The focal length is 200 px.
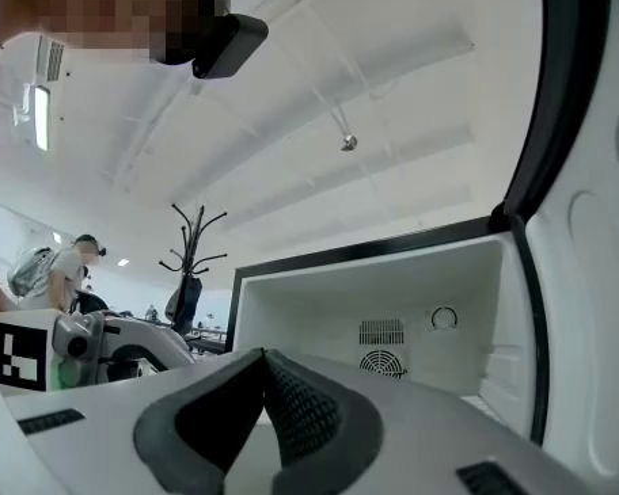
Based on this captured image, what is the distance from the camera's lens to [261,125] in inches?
116.08

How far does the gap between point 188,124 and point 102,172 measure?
2.597 m

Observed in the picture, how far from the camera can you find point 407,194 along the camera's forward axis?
13.849 feet

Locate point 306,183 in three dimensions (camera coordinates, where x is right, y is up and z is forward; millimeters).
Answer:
(-44, 1299, 4098)

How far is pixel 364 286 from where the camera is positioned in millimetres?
318

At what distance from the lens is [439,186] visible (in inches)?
157.22

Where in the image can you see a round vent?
(380, 362)

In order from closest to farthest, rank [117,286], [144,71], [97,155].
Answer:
[144,71] → [97,155] → [117,286]

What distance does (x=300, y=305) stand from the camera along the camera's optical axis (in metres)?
0.441

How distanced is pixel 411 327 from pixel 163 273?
245.93 inches

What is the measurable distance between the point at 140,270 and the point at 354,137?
237.76 inches

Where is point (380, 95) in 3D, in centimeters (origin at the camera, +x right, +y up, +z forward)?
(110.0, 211.5, 252.7)

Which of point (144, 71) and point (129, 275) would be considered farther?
point (129, 275)

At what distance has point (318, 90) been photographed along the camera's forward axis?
2.462 m

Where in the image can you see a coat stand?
(189, 243)

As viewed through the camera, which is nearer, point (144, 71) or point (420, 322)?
point (420, 322)

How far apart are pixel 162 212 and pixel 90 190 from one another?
6.487ft

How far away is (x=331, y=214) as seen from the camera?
483.7 cm

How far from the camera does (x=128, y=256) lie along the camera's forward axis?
13.750ft
